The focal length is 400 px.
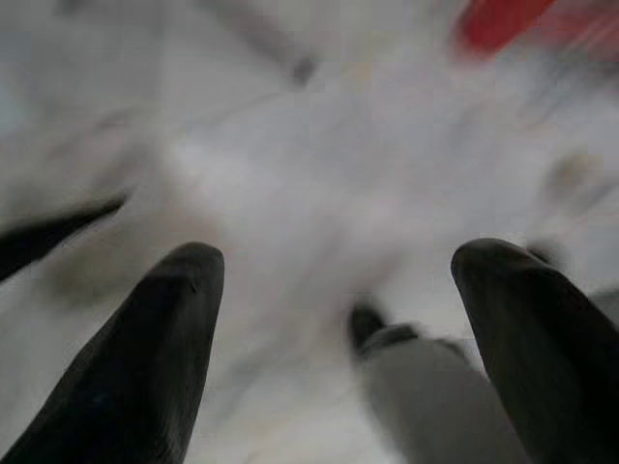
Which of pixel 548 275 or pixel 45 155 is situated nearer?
pixel 548 275

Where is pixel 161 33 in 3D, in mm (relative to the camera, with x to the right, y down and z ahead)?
(-309, -407, 793)

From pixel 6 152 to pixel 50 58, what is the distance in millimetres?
219

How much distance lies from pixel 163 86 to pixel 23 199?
15.15 inches

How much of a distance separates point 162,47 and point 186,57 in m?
0.06

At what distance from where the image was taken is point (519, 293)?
0.236ft

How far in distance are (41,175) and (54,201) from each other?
64 mm

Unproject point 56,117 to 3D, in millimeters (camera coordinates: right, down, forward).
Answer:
(-538, -244, 820)

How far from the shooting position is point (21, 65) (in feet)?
2.69

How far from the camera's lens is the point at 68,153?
0.82 meters

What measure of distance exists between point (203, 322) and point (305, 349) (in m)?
0.68

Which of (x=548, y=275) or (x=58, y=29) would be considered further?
(x=58, y=29)

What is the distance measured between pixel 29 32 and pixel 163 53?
0.29m

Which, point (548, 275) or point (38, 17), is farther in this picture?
point (38, 17)

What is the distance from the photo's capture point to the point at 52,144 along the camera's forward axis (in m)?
0.82

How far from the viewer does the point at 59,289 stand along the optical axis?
2.681ft

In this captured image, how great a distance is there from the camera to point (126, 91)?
80.5 cm

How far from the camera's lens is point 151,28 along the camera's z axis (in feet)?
2.61

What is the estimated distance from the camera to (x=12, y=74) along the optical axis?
82.1 centimetres

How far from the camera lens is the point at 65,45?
812 millimetres

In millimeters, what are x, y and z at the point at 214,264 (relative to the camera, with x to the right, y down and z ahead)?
(-23, 7, 90)
